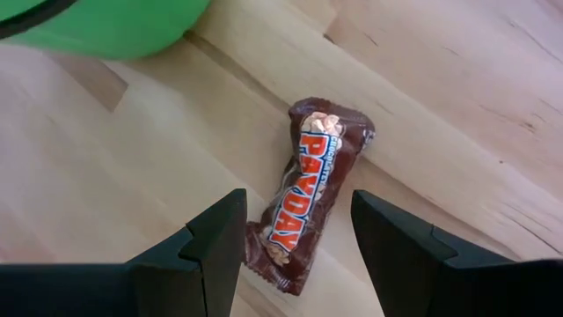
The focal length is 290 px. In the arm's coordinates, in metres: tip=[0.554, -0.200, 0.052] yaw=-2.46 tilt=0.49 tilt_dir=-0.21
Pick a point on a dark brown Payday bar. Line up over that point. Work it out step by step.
Dark brown Payday bar: at (303, 190)
Spot straight below the gripper: (318, 198)
Error right in the image ≈ -0.007 m
Error up in the image ≈ 0.003 m
Image right, in the arm's axes = (cos(yaw), sin(yaw)) = (cos(-2.46), sin(-2.46)) = (-0.777, -0.630)
Image up, in the arm's axes = (-sin(yaw), cos(yaw)) = (0.630, -0.777)
Move = error right × image right + error up × image up = -0.007 × (-0.777, -0.630) + 0.003 × (0.630, -0.777) = (0.007, 0.002) m
New position = tip + move = (0.554, -0.200) + (0.007, 0.002) = (0.561, -0.198) m
Distance to move = √(0.007² + 0.002²) = 0.007 m
Lined up already (within 0.02 m)? 0.007 < 0.02, so yes
